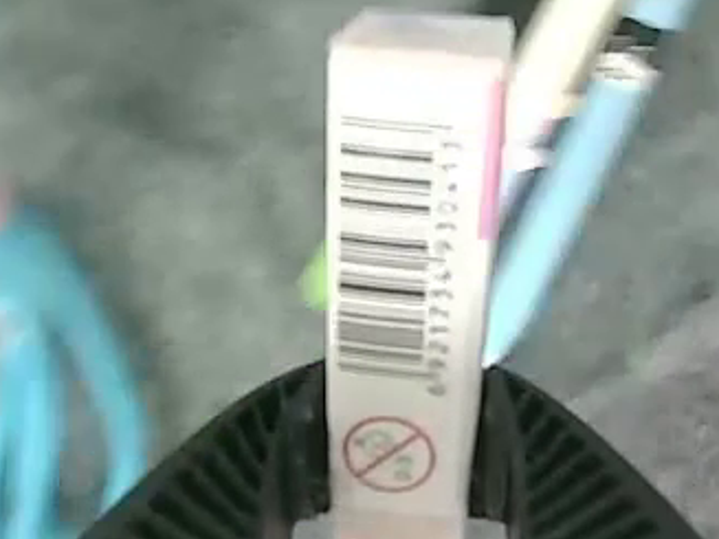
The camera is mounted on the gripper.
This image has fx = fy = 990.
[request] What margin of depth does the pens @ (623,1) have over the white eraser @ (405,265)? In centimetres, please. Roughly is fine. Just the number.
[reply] 8
